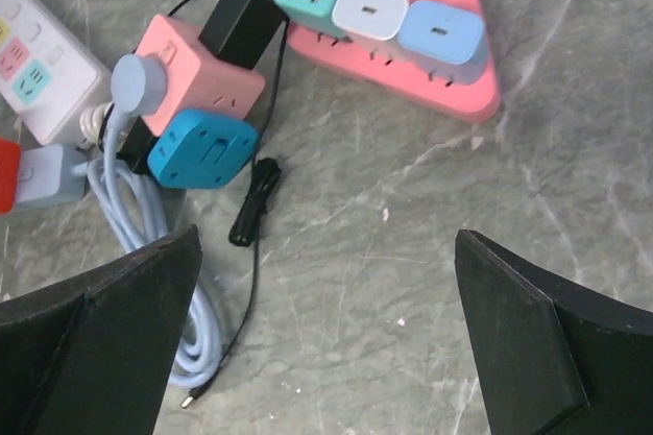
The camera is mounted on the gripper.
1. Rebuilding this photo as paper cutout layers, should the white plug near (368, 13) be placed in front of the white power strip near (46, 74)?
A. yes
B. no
A.
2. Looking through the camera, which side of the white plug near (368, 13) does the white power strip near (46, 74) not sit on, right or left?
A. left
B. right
B.
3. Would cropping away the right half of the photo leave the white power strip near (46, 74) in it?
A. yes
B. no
A.
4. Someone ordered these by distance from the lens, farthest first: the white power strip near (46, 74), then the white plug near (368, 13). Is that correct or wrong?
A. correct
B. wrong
A.
